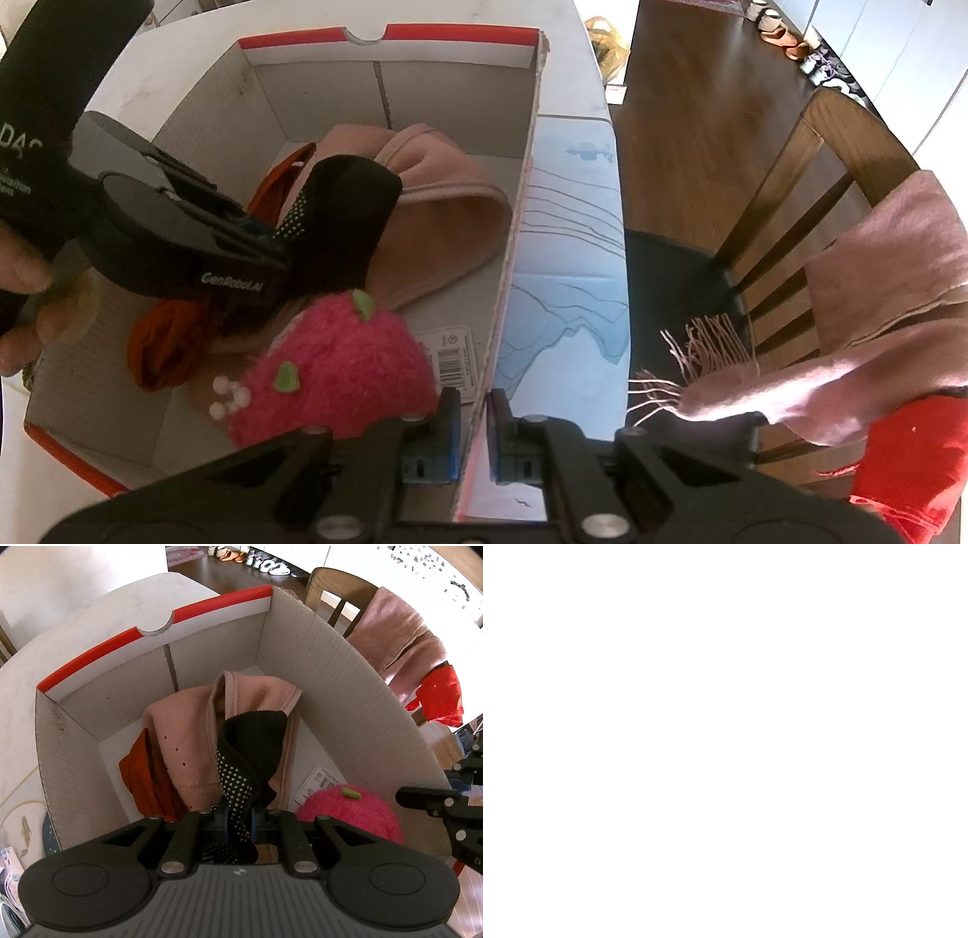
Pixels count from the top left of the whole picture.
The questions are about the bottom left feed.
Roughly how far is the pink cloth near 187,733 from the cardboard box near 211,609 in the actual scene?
Approximately 9.7 cm.

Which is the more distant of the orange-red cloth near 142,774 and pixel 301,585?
Probably pixel 301,585.

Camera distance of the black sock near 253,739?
Looks like 13.4 cm.

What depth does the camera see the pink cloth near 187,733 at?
It's roughly 16.8 cm from the lens.

